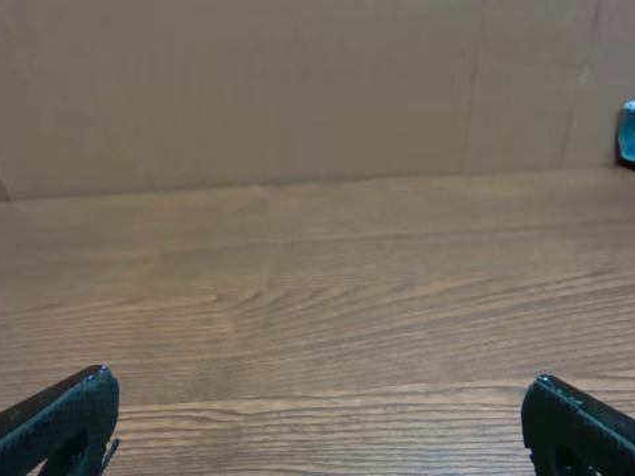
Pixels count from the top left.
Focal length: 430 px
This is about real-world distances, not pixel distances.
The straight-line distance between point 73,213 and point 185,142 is 6.9 inches.
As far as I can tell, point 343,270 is 16.7 inches from the camera.
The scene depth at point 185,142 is 23.3 inches.
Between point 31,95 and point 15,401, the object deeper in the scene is point 31,95.
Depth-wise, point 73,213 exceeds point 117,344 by 8.7 inches.
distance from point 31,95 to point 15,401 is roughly 16.6 inches
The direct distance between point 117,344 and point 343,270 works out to 8.2 inches.
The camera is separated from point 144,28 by 20.4 inches.
